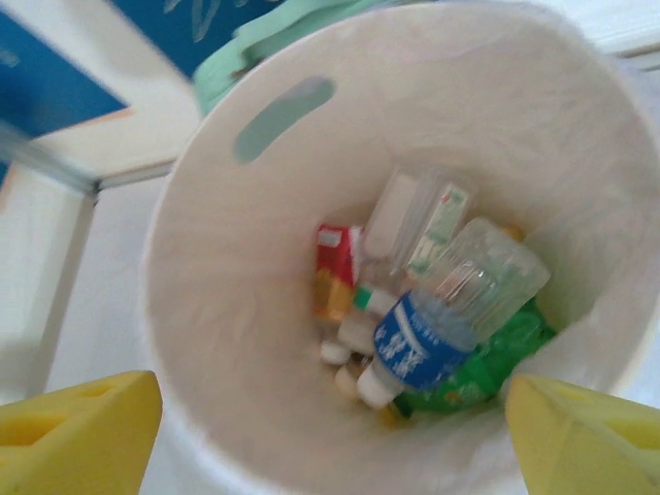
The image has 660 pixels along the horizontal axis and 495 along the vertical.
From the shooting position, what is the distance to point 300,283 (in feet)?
1.270

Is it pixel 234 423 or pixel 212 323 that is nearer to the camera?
pixel 234 423

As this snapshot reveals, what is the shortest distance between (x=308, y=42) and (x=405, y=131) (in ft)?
0.351

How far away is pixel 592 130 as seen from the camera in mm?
191

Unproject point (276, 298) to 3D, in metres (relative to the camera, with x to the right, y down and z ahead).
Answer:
(-0.045, 0.044, 0.354)

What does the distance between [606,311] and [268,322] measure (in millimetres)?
239

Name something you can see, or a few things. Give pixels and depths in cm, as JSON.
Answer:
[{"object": "blue label", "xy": [415, 347], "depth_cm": 28.0}, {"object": "red-labelled bottle", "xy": [336, 267], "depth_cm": 36.6}]

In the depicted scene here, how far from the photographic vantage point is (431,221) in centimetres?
31.9

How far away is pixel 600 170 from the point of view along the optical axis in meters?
0.194

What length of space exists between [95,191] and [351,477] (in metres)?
0.863

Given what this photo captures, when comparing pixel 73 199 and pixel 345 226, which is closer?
pixel 345 226

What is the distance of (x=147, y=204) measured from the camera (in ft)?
2.400

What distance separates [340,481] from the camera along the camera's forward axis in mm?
175

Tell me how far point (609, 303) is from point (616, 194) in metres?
0.053

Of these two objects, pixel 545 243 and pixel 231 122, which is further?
pixel 545 243

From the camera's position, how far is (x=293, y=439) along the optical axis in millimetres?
226

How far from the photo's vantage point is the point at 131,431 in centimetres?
8.3

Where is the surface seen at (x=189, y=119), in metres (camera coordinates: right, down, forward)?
(-0.222, -0.206, 0.647)
